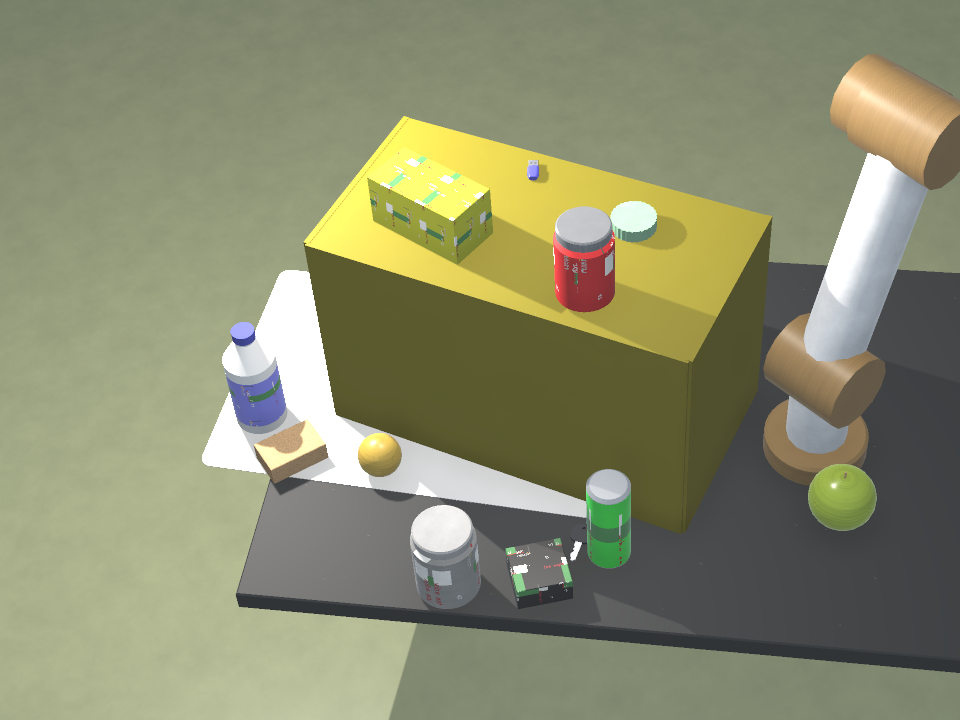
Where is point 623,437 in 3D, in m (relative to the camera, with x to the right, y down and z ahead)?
(0.170, 0.092, 2.039)

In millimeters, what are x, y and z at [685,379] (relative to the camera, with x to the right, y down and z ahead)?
(229, 22, 1915)

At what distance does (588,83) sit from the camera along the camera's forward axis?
3.832 m

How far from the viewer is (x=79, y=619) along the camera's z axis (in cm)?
292.2

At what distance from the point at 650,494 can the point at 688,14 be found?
2140 millimetres

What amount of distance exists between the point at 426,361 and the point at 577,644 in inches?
34.72

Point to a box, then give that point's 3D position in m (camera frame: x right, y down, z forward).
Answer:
(539, 573), at (0.071, 0.255, 2.051)

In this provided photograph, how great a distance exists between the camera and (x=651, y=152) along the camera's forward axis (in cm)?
365.8

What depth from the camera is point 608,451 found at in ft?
6.796

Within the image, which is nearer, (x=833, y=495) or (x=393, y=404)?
(x=833, y=495)

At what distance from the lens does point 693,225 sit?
204.5 cm

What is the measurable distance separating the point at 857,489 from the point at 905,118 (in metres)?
0.463

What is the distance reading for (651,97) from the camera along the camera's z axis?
3.785 meters

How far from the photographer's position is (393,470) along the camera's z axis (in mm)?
2191

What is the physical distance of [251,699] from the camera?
2.793 metres

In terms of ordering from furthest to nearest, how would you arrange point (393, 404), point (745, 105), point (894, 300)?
point (745, 105)
point (894, 300)
point (393, 404)

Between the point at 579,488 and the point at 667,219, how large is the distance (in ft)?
1.172

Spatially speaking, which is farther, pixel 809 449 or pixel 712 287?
pixel 809 449
